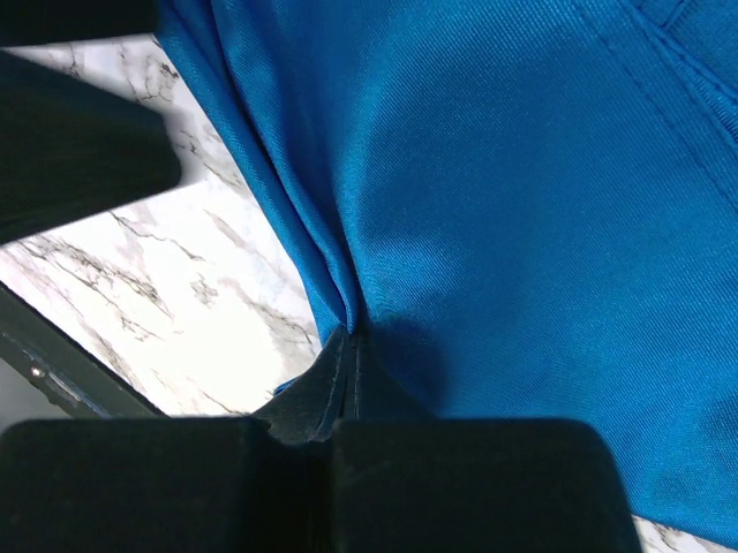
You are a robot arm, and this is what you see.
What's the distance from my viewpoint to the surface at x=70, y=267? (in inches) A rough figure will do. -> 10
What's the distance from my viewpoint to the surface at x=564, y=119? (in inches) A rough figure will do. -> 4
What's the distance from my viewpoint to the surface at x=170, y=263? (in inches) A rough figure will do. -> 8
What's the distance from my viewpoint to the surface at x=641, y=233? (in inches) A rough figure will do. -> 4
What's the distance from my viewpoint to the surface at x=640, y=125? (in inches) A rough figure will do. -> 3
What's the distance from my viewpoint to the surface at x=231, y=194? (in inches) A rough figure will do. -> 6
